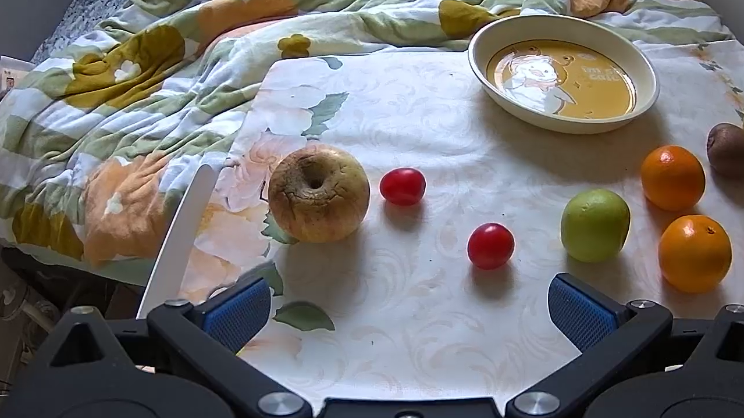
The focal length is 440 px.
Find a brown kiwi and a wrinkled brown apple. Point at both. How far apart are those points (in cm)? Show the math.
Brown kiwi: pixel (733, 153), depth ≈ 31.2 cm
Wrinkled brown apple: pixel (319, 187), depth ≈ 29.0 cm
Gap across the image ≈ 35.4 cm
Depth gap = 31.2 − 29.0 = 2.2 cm
Straight-line distance = √(gap across the image² + depth gap²) = √(35.4² + 2.2²) = 35.5 cm
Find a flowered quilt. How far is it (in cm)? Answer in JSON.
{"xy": [83, 164], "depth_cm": 67.0}
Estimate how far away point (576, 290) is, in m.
0.121
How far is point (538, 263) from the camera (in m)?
0.295
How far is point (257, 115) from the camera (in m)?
0.424
